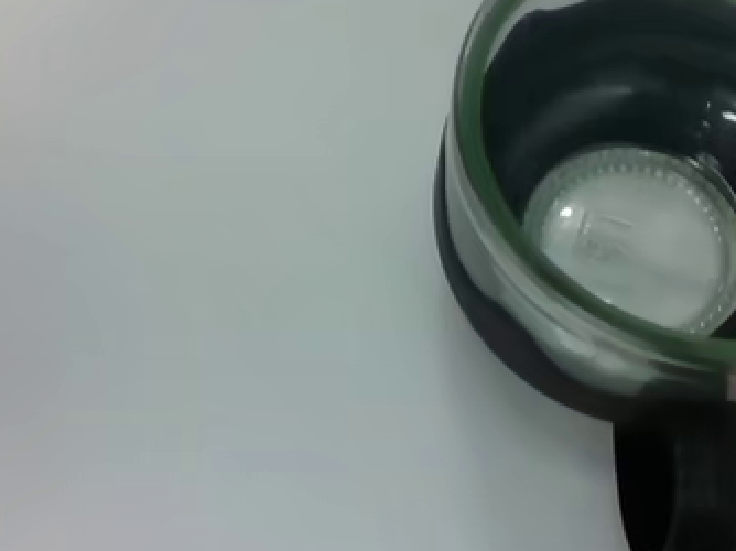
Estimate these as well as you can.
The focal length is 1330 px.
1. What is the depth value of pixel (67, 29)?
0.249 meters.
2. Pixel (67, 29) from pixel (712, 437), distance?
0.138 meters.
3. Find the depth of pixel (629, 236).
0.236 meters.
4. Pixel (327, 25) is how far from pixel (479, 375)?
0.074 meters.
